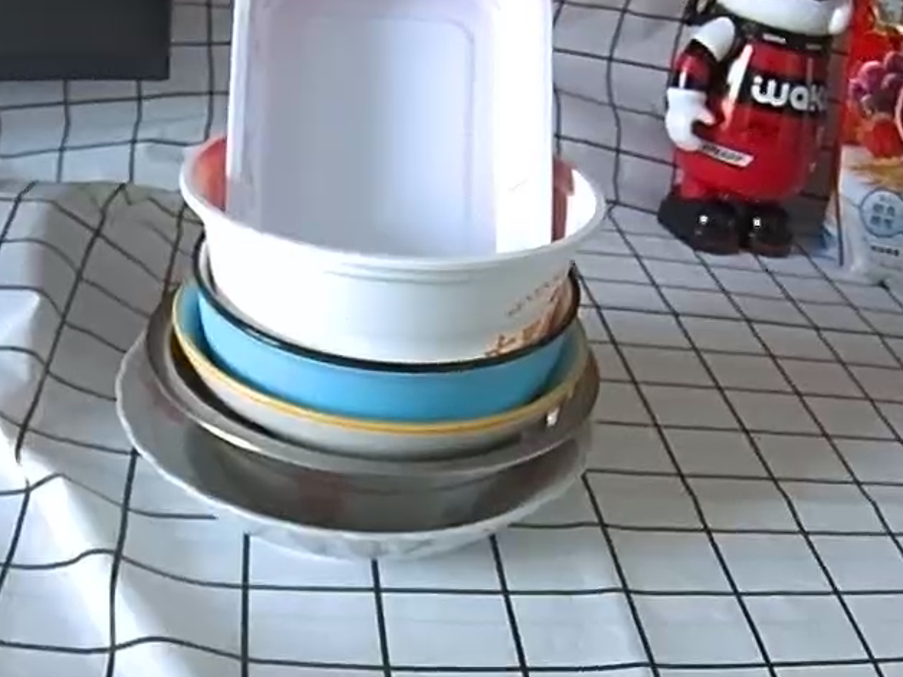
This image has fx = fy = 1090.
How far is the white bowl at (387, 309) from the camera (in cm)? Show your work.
True size ≈ 12.0 cm
Edge pixels: (206, 244), (568, 271)
Size in pixels = √((568 − 206)² + (271 − 244)²) = 363 px
Distance = focal length × true size ÷ size in pixels = 1090 × 12.0 ÷ 363 = 36.0 cm
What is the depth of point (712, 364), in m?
0.57
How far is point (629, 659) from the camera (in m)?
0.38
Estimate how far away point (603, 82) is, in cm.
72.5
